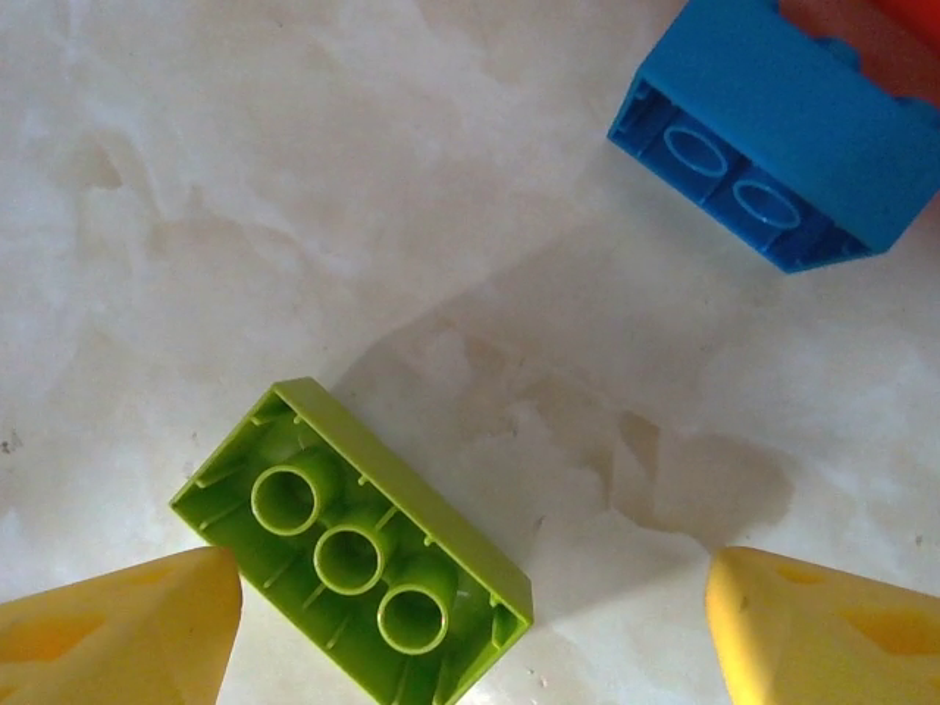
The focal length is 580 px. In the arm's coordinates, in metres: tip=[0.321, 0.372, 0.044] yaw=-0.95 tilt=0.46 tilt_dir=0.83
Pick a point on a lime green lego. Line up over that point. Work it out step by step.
Lime green lego: pixel (354, 560)
Where the gripper would land: (482, 543)
Error right in the picture ≈ -0.025 m
Error up in the picture ≈ -0.003 m
Picture right, in the arm's axes = (cos(yaw), sin(yaw)) = (cos(-0.95), sin(-0.95)) = (0.582, -0.813)
Picture up, in the arm's axes = (-sin(yaw), cos(yaw)) = (0.813, 0.582)
Move = error right * picture right + error up * picture up = -0.025 * (0.582, -0.813) + (-0.003) * (0.813, 0.582) = (-0.017, 0.019) m
Goal = tip + move = (0.321, 0.372) + (-0.017, 0.019) = (0.304, 0.391) m
Distance to move = sqrt((-0.017)^2 + 0.019^2) = 0.025 m
Lined up already (within 0.02 m)? 0.025 >= 0.02, so no
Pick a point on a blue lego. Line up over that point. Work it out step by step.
Blue lego: pixel (771, 140)
Where the gripper would land: (482, 543)
Error right in the picture ≈ 0.047 m
Error up in the picture ≈ 0.069 m
Picture right, in the arm's axes = (cos(yaw), sin(yaw)) = (cos(-0.95), sin(-0.95)) = (0.582, -0.813)
Picture up, in the arm's axes = (-sin(yaw), cos(yaw)) = (0.813, 0.582)
Move = error right * picture right + error up * picture up = 0.047 * (0.582, -0.813) + 0.069 * (0.813, 0.582) = (0.083, 0.002) m
Goal = tip + move = (0.321, 0.372) + (0.083, 0.002) = (0.404, 0.374) m
Distance to move = sqrt(0.083^2 + 0.002^2) = 0.083 m
Lined up already (within 0.02 m)? 0.083 >= 0.02, so no
